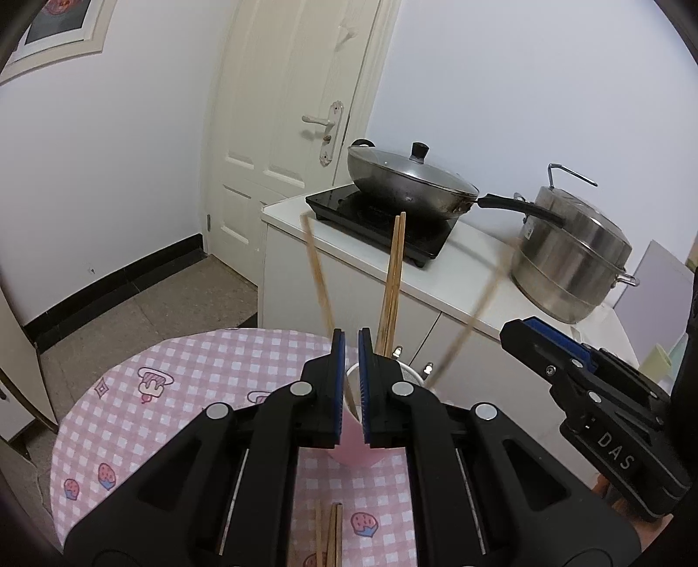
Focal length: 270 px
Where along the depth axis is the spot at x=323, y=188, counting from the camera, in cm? 100.3 cm
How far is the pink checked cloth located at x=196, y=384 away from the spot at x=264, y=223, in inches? 14.1 in
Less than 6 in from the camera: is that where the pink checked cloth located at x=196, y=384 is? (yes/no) No
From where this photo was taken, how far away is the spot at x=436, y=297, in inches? 16.3 in
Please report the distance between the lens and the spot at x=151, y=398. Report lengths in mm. 222 mm
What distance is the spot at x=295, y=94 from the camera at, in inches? 35.0 in
